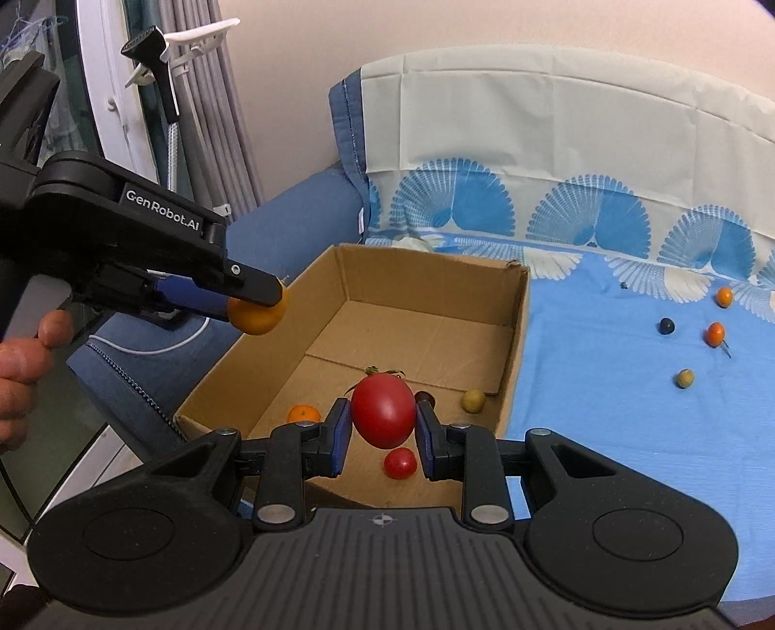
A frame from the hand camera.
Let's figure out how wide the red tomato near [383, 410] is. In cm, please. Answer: 2.3 cm
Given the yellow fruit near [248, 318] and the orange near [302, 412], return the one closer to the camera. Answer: The yellow fruit
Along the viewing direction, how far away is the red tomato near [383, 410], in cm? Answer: 12.1 cm
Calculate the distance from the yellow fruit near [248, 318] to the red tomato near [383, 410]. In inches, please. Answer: 4.5 in
